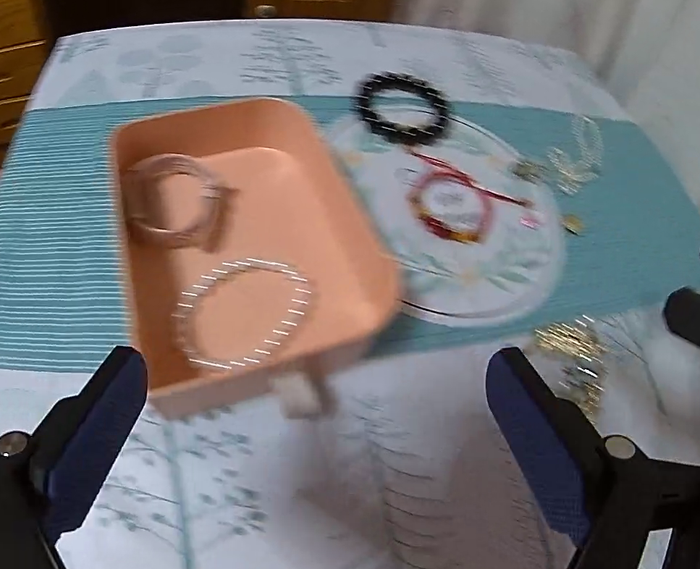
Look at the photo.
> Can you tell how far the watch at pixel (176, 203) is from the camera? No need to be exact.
Approximately 27cm
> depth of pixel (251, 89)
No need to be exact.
Approximately 34cm
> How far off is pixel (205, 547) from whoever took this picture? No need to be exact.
Approximately 18cm
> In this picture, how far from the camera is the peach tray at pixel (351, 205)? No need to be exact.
Approximately 24cm
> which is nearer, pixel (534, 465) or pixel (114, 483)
Pixel (534, 465)
